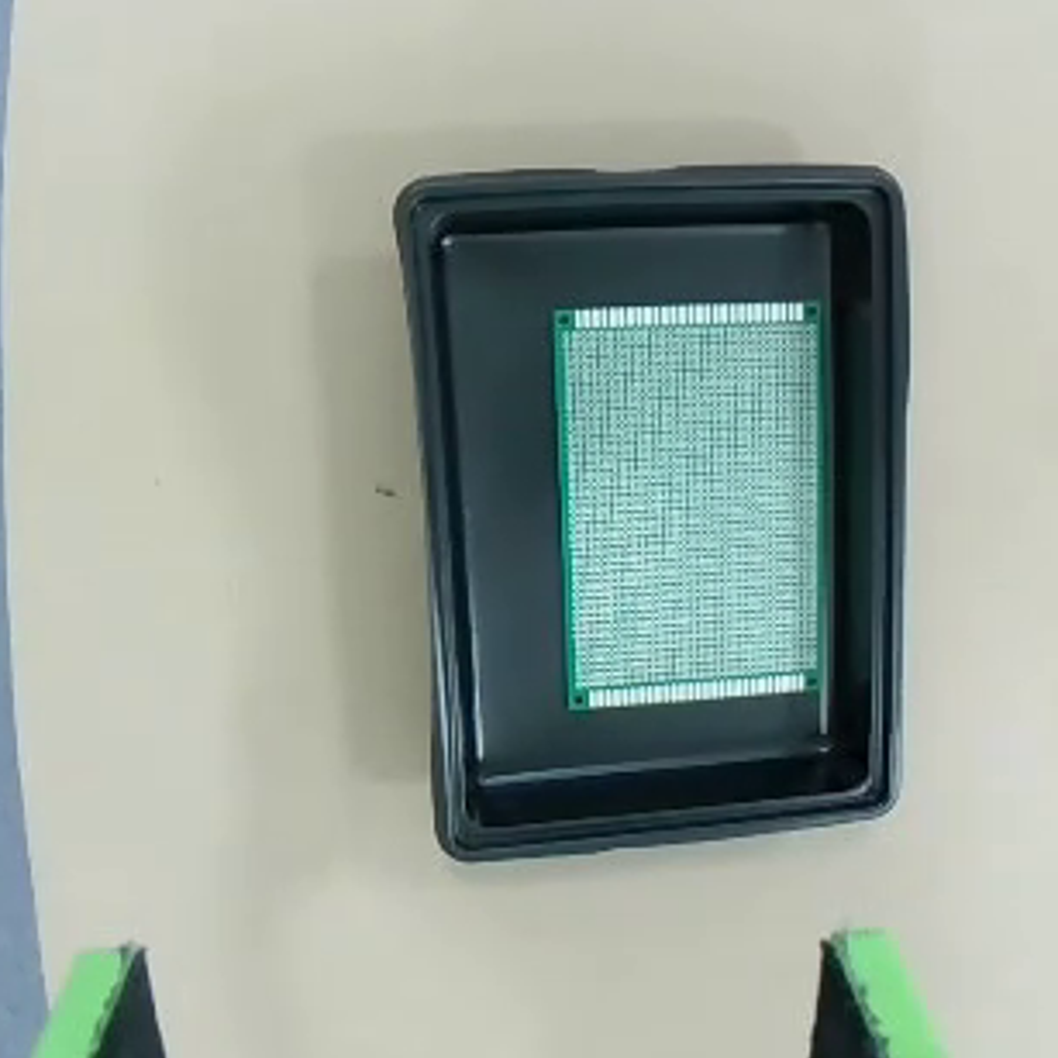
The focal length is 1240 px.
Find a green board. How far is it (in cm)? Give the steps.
Position in the image: (687, 404)
Opposite edges: (687, 304), (699, 700)
Size in pixels = √((699 − 687)² + (700 − 304)²) = 396 px
Physical size ≈ 11.9 cm
Depth = focal length × physical size ÷ size in pixels = 1240 × 11.9 ÷ 396 = 37.3 cm
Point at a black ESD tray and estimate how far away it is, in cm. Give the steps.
Position in the image: (535, 777)
Opposite edges: (429, 521), (900, 488)
Size in pixels = √((900 − 429)² + (521 − 488)²) = 472 px
Physical size ≈ 13.2 cm
Depth = focal length × physical size ÷ size in pixels = 1240 × 13.2 ÷ 472 = 34.7 cm
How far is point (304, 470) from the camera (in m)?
0.35
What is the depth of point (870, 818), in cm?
39.1
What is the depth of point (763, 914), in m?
0.40
